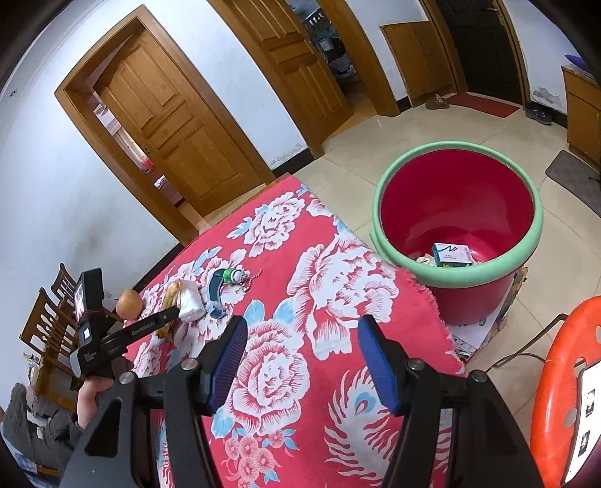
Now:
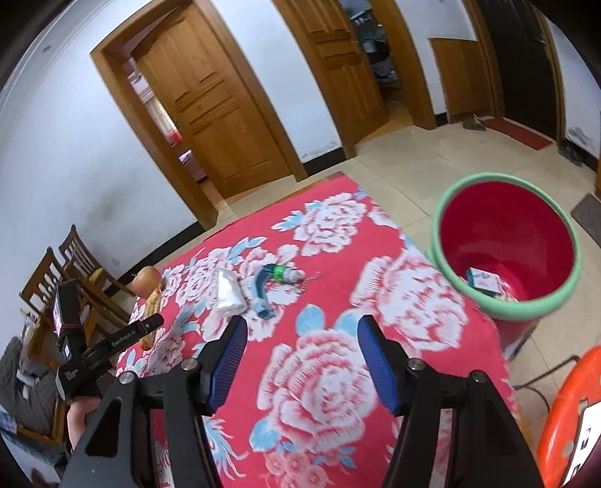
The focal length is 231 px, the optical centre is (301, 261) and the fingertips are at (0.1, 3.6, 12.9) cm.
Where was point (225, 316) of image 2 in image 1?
[189, 321]
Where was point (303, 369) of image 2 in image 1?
[248, 358]
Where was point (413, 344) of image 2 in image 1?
[343, 324]
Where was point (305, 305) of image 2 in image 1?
[250, 301]
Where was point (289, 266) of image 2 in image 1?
[237, 268]
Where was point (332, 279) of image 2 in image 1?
[272, 273]
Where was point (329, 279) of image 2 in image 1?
[270, 274]
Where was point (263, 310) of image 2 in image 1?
[214, 311]
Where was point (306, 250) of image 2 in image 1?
[252, 251]
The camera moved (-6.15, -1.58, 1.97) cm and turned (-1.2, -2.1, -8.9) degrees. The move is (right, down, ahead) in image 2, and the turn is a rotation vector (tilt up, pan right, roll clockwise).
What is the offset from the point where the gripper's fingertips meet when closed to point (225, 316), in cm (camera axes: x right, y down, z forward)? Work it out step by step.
Match in image 1: (189, 321)
Lens distortion: too large to triangulate
Estimated depth: about 27.1 cm
Right of the camera: about -9.4 cm
Down from the camera: about 6.9 cm
From the fingertips = (right, down, depth) - fingertips = (-9.4, 6.9, 27.1) - (0.1, 3.6, 12.9) = (-9.5, 3.3, 14.2) cm
Is that point where the fingertips would close? no
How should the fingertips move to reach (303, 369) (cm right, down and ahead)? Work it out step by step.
Match in image 1: (248, 358)
Lens distortion: too large to triangulate
Estimated depth: about 20.0 cm
Right of the camera: about 0.2 cm
Down from the camera: about 10.1 cm
From the fingertips = (right, down, depth) - fingertips = (0.2, 10.1, 20.0) - (0.1, 3.6, 12.9) = (0.1, 6.5, 7.1) cm
Is that point where the fingertips would close? no
